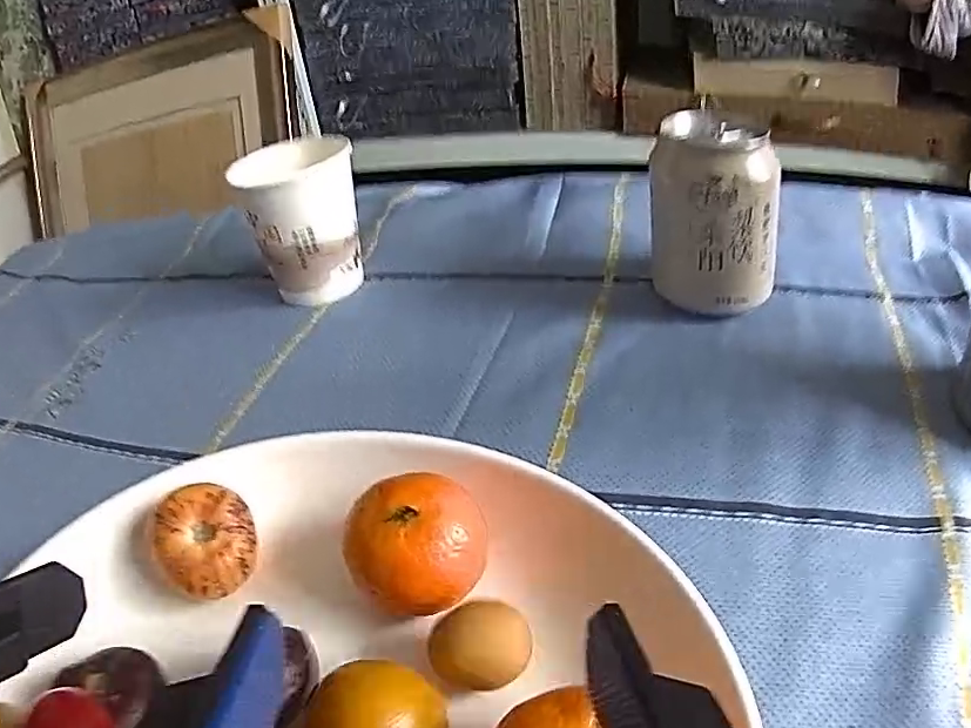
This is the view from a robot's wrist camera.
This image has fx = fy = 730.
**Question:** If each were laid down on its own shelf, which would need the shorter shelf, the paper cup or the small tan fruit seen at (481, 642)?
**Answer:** the small tan fruit

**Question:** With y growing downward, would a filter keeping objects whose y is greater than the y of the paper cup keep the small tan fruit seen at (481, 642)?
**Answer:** yes

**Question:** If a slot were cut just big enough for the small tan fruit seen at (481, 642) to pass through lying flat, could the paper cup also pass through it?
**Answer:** no

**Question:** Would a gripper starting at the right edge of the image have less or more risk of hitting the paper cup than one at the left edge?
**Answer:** less

